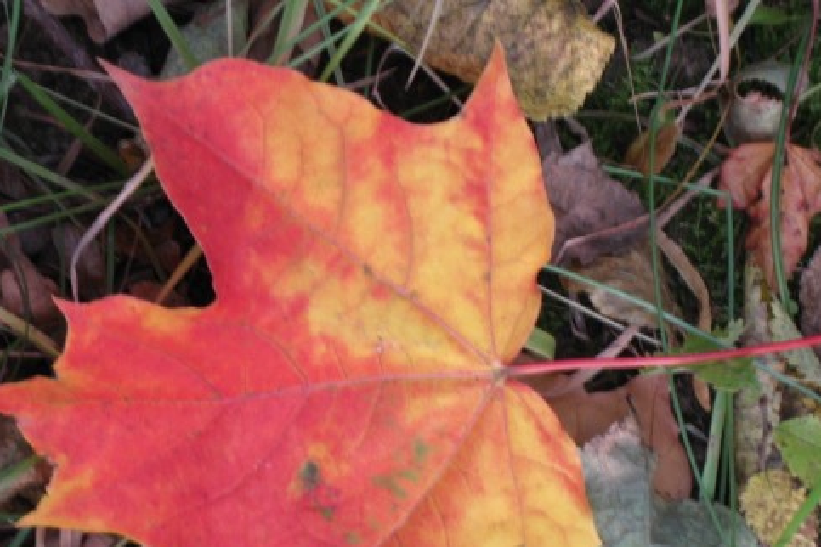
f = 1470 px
- 3D dist the leaf stem at (707, 357) to the brown leaf fragment at (617, 408): 3.2 centimetres
- range to the brown leaf fragment at (617, 408): 30.2 centimetres
